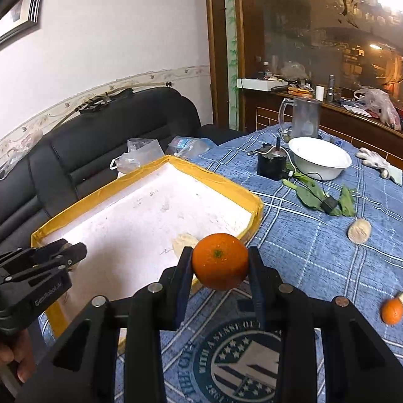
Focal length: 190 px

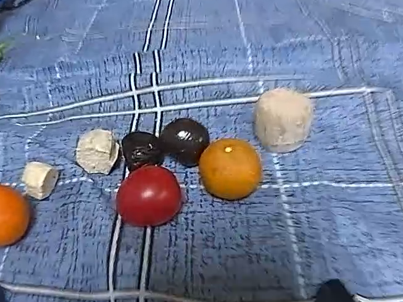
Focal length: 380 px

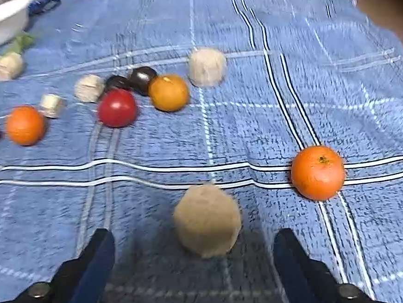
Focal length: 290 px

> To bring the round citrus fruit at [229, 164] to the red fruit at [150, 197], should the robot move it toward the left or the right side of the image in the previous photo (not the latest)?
left
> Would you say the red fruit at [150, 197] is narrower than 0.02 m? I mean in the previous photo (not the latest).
nope
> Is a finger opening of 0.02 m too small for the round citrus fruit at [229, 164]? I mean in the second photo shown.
yep
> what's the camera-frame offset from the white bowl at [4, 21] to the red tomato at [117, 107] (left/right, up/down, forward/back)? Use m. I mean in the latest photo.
right by 0.246 m, down by 0.185 m, back by 0.135 m
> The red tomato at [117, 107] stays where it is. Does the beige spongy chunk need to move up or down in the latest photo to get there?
up
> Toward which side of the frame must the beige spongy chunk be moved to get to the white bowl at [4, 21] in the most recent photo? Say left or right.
left
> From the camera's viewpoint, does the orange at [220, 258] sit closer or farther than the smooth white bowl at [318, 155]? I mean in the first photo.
closer
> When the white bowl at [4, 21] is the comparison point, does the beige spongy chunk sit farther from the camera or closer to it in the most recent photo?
closer
